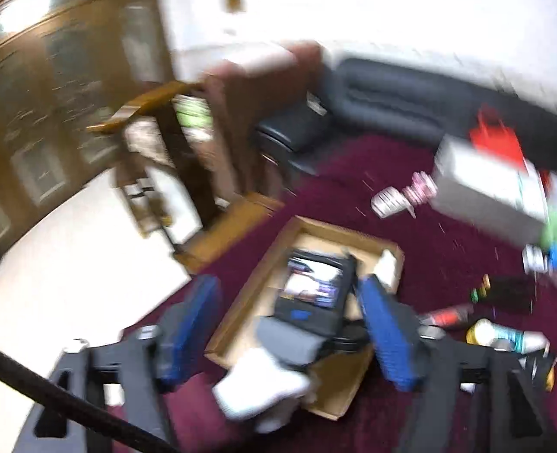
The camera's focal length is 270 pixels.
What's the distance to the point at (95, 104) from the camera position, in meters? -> 2.151 m.
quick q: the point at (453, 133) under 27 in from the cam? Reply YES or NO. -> NO.
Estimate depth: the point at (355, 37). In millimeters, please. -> 1380 mm.
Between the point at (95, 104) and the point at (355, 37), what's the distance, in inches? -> 103.1 in.
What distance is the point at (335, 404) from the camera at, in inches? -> 11.8 in.
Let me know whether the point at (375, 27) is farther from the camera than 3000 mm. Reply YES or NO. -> NO.
